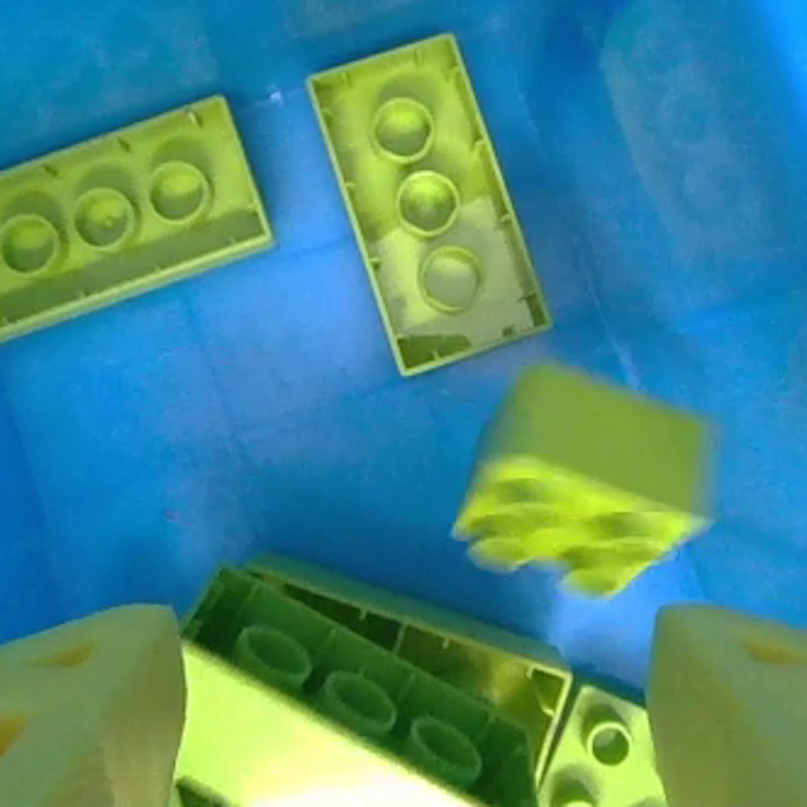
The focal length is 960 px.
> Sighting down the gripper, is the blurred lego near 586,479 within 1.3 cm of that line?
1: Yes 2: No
2
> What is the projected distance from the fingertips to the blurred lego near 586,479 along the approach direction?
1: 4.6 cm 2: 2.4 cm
1
